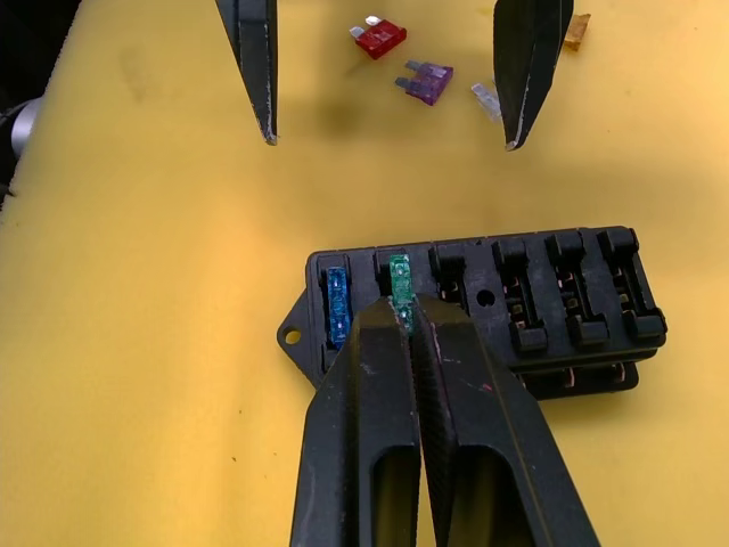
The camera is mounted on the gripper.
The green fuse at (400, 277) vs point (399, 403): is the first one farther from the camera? yes
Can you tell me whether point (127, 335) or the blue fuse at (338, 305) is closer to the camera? blue fuse at (338, 305)
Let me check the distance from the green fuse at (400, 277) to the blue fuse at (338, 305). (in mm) 17
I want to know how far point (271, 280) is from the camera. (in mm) 145
